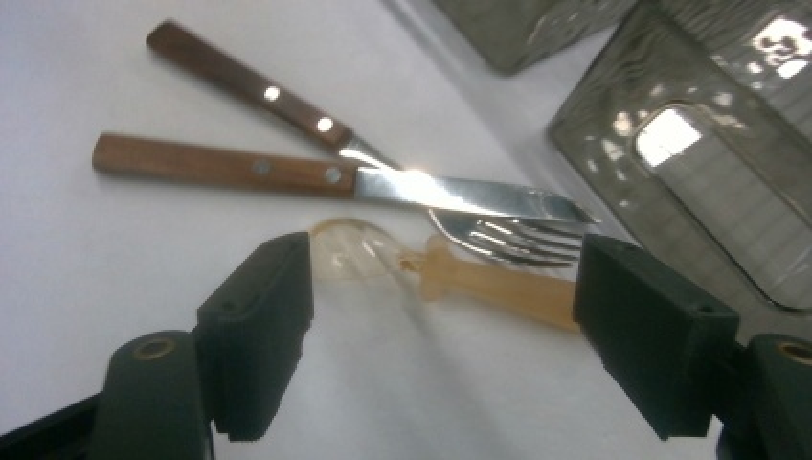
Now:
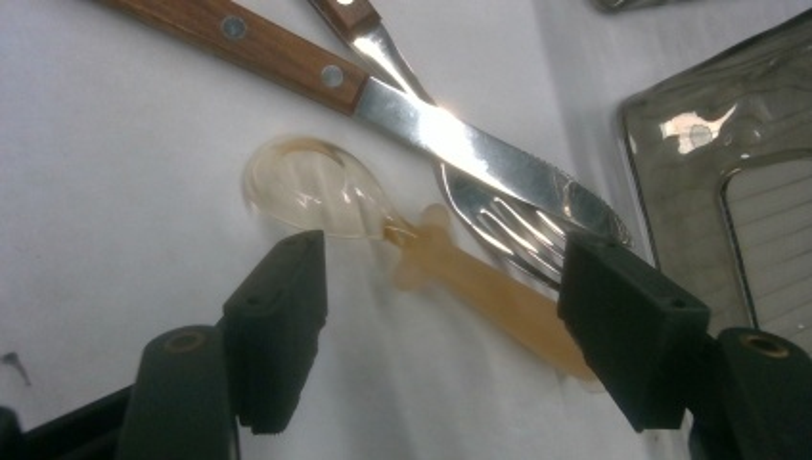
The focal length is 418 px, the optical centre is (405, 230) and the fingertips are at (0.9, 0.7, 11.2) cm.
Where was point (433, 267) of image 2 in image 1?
[446, 278]
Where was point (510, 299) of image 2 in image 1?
[514, 284]
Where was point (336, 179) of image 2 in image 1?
[355, 239]
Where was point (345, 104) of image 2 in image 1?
[347, 190]
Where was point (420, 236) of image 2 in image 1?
[429, 259]
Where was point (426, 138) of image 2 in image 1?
[410, 196]
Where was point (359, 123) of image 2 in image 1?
[359, 201]
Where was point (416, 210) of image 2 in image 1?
[420, 243]
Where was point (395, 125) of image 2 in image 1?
[386, 194]
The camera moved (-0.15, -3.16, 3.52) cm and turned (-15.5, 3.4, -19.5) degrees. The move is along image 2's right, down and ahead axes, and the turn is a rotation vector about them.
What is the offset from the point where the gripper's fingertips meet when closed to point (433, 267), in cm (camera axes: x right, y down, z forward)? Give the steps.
Match in image 1: (446, 278)
Lens distortion: small
With the camera's turn undone = (446, 278) rotated by (15.5, -3.4, 19.5) degrees = (422, 173)
Shift in y = 173 - 267 = -94 px
Pixels from centre = 173 - 230 = -57 px
Depth = (focal length * move down - pixels from centre * move ahead) / shift = (418 * (-3.16) - (-57) * 3.52) / (-94) = (-1320.88 - (-200.64)) / (-94) = -1120.24 / (-94) = 11.9 cm
Right of the camera = (x - centre x) * depth / focal length = (433 - 405) * 11.9 / 418 = 0.8 cm
Down from the camera = (y - centre y) * depth / focal length = (267 - 230) * 11.9 / 418 = 1.1 cm
From the fingertips = (right, down, depth) - fingertips = (0.8, 1.1, 11.9) - (0.9, 0.7, 11.2) = (-0.1, 0.4, 0.7) cm
Between the fingers? maybe
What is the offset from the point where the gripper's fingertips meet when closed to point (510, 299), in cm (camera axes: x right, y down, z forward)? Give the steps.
Match in image 1: (514, 284)
Lens distortion: small
With the camera's turn undone = (514, 284) rotated by (15.5, -3.4, 19.5) degrees = (483, 201)
Shift in y = 201 - 299 = -98 px
Pixels from centre = 201 - 230 = -29 px
Depth = (focal length * move down - pixels from centre * move ahead) / shift = (418 * (-3.16) - (-29) * 3.52) / (-98) = (-1320.88 - (-102.08)) / (-98) = -1218.8 / (-98) = 12.4 cm
Right of the camera = (x - centre x) * depth / focal length = (510 - 405) * 12.4 / 418 = 3.1 cm
Down from the camera = (y - centre y) * depth / focal length = (299 - 230) * 12.4 / 418 = 2.0 cm
From the fingertips = (right, down, depth) - fingertips = (3.1, 2.0, 12.4) - (0.9, 0.7, 11.2) = (2.2, 1.3, 1.2) cm
Between the fingers? maybe
